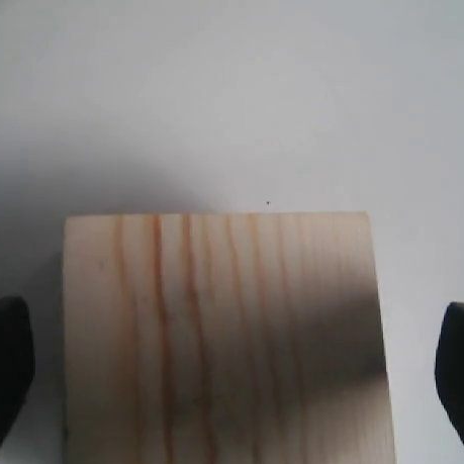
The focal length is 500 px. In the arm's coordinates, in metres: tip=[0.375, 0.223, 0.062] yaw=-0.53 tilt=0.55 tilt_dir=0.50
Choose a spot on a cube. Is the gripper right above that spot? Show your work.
Cube: pixel (210, 283)
Spot straight below the gripper: (236, 361)
Error right in the image ≈ -0.008 m
Error up in the image ≈ 0.018 m
Image right, in the arm's axes = (cos(yaw), sin(yaw)) = (cos(-0.53), sin(-0.53)) = (0.863, -0.506)
Image up, in the arm's axes = (-sin(yaw), cos(yaw)) = (0.506, 0.863)
Move = error right · image right + error up · image up = -0.008 · (0.863, -0.506) + 0.018 · (0.506, 0.863) = (0.002, 0.020) m
New position = tip + move = (0.375, 0.223) + (0.002, 0.020) = (0.377, 0.243) m
Length of the move = √(0.002² + 0.020²) = 0.02010 m
Lined up (within 0.02 m)? 0.02010 ≥ 0.02, so no
